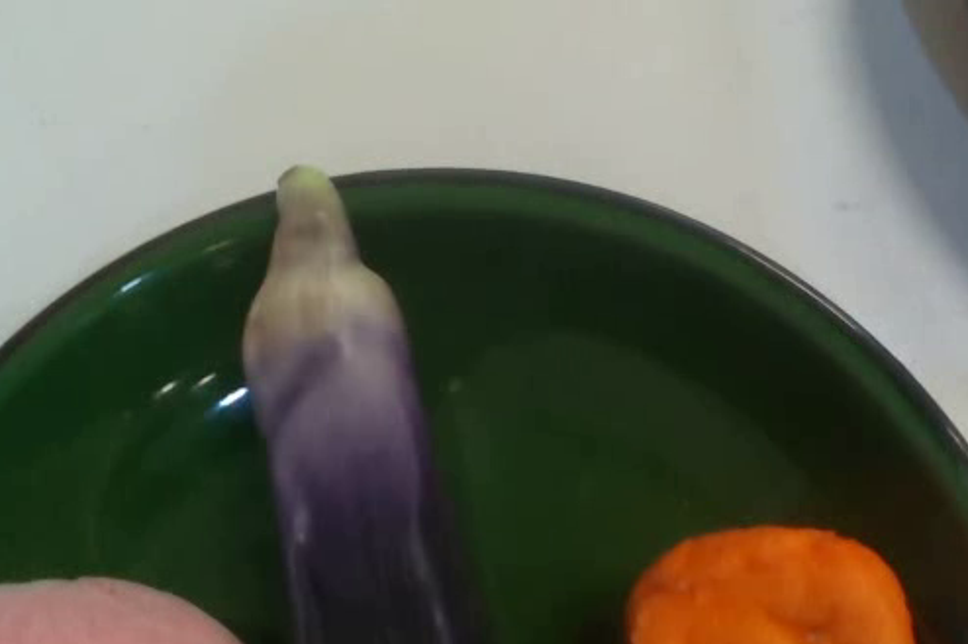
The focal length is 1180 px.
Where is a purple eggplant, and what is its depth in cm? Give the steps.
Pixel: (355, 492)
Edge pixels: (272, 483), (425, 457)
Apparent span = √((425 - 272)² + (483 - 457)²) = 155 px
Actual span ≈ 2.8 cm
Depth = focal length · actual span / apparent span = 1180 · 2.8 / 155 = 21.3 cm
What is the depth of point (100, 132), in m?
0.258
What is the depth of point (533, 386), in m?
0.240
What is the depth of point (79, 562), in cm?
23.2
